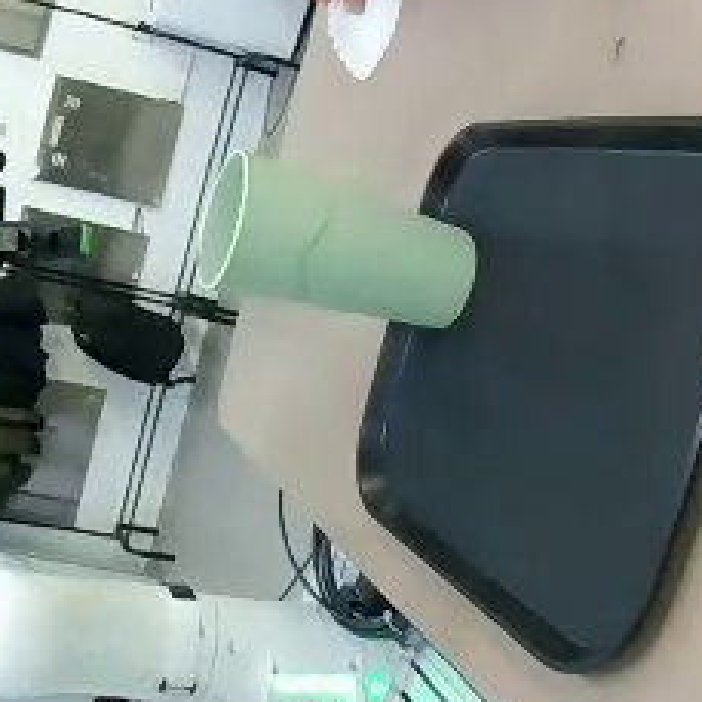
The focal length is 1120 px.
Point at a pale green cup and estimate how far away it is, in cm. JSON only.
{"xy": [289, 237], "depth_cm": 62.2}
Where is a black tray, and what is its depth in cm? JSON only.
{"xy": [534, 446], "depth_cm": 57.6}
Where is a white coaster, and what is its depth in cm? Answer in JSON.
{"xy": [366, 32], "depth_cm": 92.8}
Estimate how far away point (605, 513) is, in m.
0.503
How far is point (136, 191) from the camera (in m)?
4.372
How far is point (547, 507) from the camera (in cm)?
55.4
